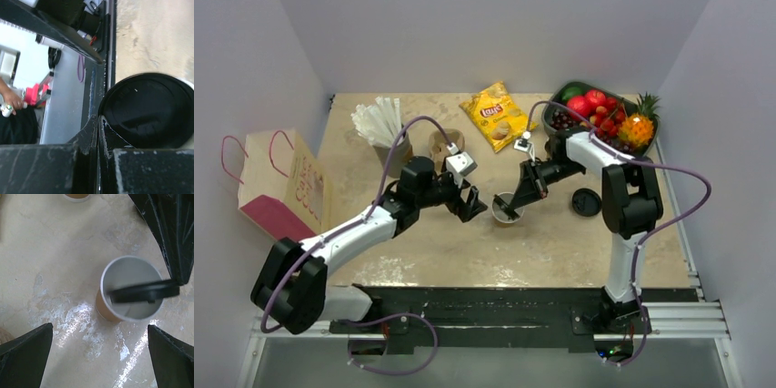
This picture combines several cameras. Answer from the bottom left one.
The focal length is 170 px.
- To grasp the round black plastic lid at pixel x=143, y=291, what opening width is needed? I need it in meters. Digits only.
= 0.017
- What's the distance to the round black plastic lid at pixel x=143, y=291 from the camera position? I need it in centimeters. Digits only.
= 16.4
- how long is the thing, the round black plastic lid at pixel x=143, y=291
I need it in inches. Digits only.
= 2.8
